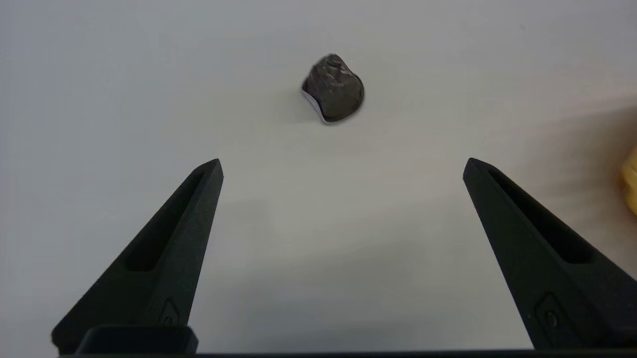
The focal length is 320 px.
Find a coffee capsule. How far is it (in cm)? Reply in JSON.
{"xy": [332, 89], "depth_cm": 16.1}
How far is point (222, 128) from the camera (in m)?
0.184
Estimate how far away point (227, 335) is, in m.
0.160
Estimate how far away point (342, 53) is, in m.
0.197
